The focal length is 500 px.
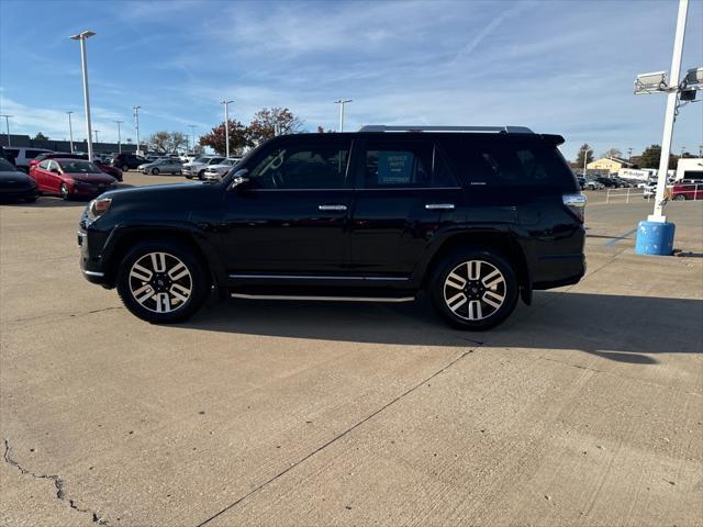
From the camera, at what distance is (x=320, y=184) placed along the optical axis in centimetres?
472

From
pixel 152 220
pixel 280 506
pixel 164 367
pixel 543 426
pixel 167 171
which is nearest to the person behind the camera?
pixel 280 506

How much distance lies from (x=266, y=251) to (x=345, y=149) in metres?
1.24

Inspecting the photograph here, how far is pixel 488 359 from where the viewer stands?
416 centimetres

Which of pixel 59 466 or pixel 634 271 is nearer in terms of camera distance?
pixel 59 466

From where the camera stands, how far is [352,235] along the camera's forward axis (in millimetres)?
4656

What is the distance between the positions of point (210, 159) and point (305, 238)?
37.2 metres

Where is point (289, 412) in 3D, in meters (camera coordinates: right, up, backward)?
(-0.40, -0.97, -3.24)

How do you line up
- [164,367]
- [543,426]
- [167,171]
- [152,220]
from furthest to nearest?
[167,171] → [152,220] → [164,367] → [543,426]

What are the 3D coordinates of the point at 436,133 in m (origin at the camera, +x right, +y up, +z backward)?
(0.82, 1.26, -4.81)

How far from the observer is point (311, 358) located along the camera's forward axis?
163 inches

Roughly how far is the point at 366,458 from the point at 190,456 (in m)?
0.97

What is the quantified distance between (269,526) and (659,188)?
32.9ft

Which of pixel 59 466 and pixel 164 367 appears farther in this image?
pixel 164 367

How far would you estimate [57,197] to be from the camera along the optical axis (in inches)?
757

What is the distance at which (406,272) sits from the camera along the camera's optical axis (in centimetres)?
473

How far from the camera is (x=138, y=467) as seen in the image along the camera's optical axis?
8.70ft

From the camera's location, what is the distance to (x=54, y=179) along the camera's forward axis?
18.8m

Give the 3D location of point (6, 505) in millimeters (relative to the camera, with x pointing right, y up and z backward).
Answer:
(-1624, -1139, -2342)

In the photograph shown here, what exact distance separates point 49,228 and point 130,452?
35.1ft

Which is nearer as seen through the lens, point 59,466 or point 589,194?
point 59,466

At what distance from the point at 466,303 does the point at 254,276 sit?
205 cm

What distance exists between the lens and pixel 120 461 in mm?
2695
